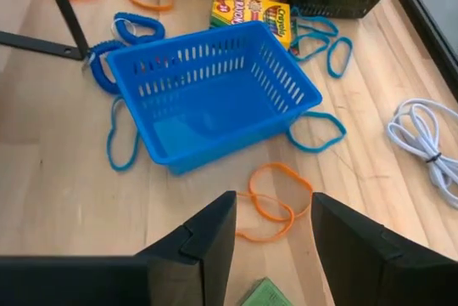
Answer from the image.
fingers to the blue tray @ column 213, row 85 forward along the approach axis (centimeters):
21
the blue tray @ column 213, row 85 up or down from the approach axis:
up
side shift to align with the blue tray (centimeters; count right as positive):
-5
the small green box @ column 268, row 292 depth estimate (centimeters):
19
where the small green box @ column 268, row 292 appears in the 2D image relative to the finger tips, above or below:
below
